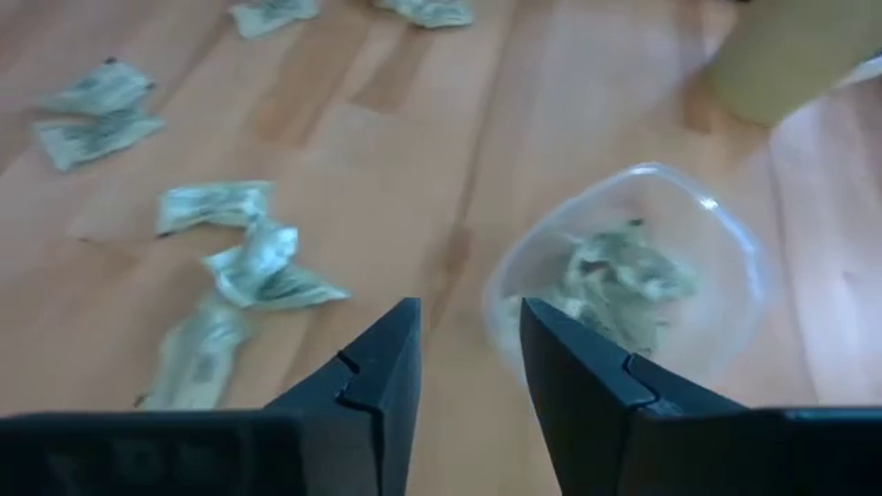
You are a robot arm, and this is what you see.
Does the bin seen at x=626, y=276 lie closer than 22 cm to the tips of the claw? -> Yes.
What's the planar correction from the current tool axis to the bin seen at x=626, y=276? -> Right by 8.9 cm, then down by 4.3 cm.
